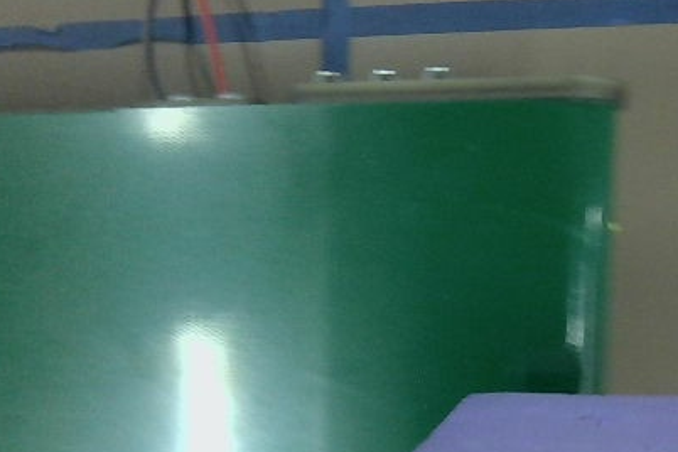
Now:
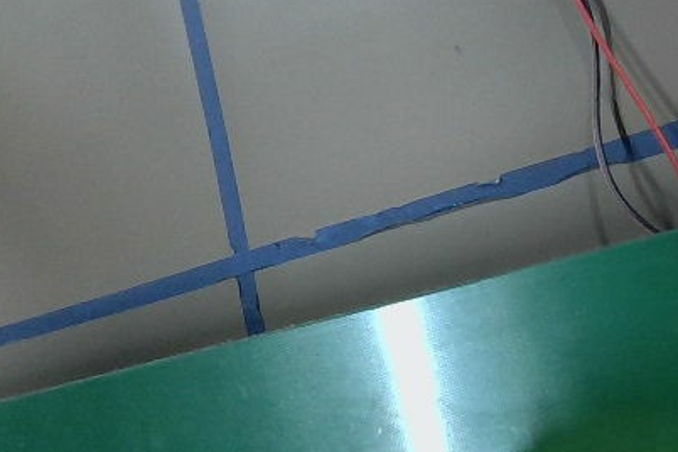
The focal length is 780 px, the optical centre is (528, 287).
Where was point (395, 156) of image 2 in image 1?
out of view
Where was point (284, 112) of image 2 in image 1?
out of view
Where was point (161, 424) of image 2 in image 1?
out of view
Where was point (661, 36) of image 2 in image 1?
out of view
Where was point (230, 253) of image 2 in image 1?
out of view
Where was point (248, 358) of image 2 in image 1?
out of view
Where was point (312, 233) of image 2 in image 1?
out of view
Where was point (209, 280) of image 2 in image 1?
out of view
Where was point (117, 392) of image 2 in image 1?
out of view
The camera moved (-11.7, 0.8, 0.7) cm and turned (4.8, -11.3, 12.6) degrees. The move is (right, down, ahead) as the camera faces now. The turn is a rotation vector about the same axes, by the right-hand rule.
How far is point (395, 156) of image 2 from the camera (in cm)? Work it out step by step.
Same point in image 1: out of view, so can't triangulate
Depth: about 33.3 cm
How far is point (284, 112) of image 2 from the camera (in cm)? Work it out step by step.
Same point in image 1: out of view, so can't triangulate
Depth: about 35.1 cm
